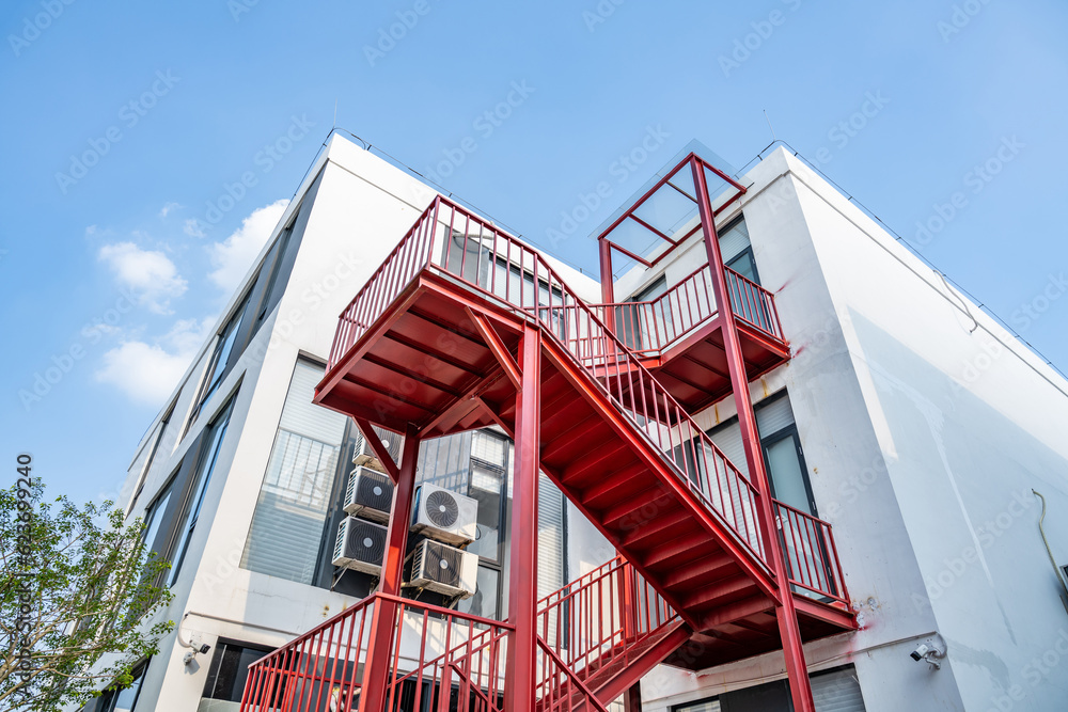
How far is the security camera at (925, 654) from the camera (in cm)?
562.1
